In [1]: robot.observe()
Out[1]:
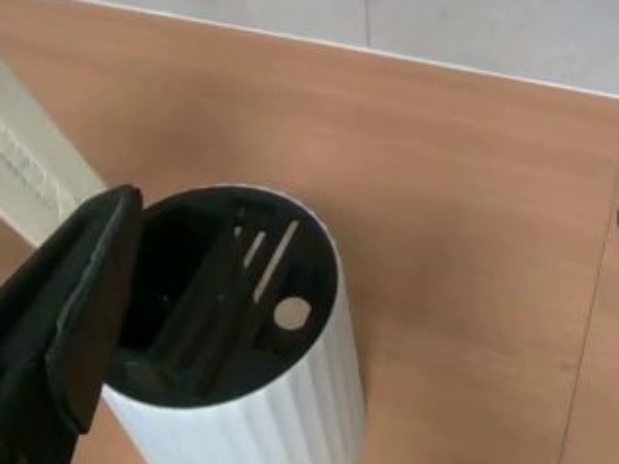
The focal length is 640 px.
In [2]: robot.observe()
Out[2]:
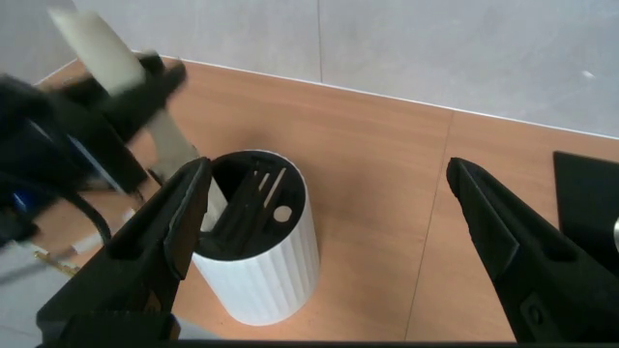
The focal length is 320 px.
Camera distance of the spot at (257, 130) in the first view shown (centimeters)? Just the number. 77.1
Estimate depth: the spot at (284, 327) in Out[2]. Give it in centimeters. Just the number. 44.7
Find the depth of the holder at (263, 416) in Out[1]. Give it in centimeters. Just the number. 33.7
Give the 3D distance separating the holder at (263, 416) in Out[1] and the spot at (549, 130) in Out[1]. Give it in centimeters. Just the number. 49.8
